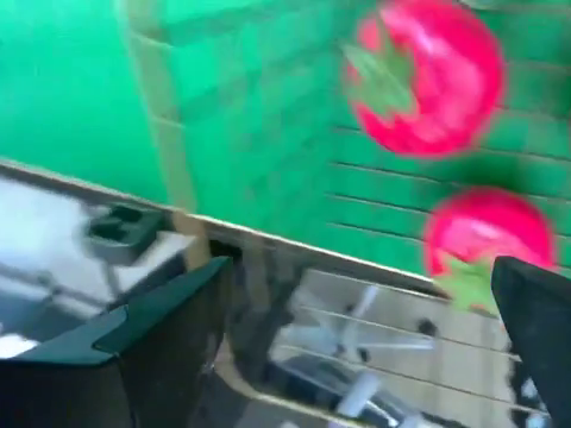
1. Find the offset of the red fruit @ <426, 65> from the fingertip point, expressed in the gripper frame. A rough figure will do.
1 in to the right, 2 in up and 3 in forward in the hand's frame.
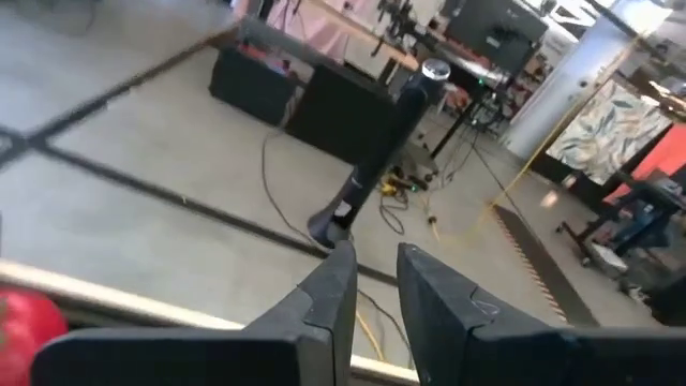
2. Find the offset of the tomato @ <32, 321> from the fingertip point, expressed in the gripper frame. A rough figure will do.
7 in to the left, 3 in down and 2 in forward in the hand's frame.
